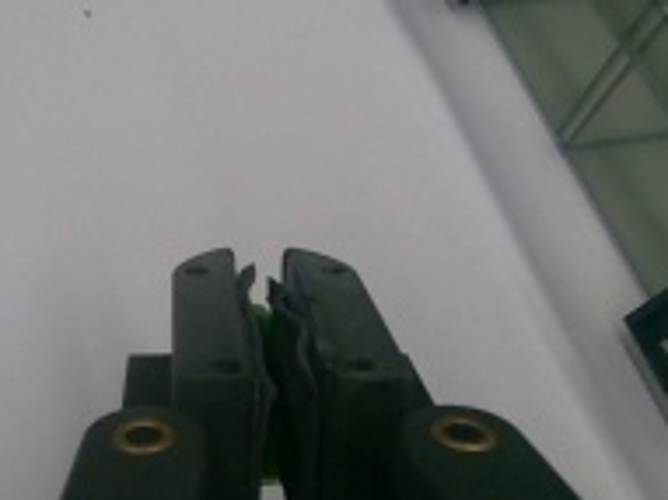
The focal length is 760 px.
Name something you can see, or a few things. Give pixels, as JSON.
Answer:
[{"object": "small green plug", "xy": [260, 323]}]

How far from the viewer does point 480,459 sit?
0.227ft

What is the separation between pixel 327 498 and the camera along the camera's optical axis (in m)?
0.08

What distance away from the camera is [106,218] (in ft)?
0.50

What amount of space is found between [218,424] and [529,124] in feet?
0.46

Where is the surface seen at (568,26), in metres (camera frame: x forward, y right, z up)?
(0.178, 0.050, 0.049)

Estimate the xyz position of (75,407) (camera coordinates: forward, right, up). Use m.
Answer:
(0.131, -0.046, -0.028)

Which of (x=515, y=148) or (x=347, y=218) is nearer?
(x=347, y=218)

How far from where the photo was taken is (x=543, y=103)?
0.635 ft

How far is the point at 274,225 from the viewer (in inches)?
6.36

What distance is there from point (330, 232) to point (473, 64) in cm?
6.6

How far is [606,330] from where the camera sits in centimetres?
16.7

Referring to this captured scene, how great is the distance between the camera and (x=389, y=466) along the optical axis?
78 mm

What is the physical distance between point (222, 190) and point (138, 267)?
0.03 meters

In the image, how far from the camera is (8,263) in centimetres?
14.2

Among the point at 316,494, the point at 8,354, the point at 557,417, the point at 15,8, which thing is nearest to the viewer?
the point at 316,494

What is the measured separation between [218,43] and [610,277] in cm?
10.3
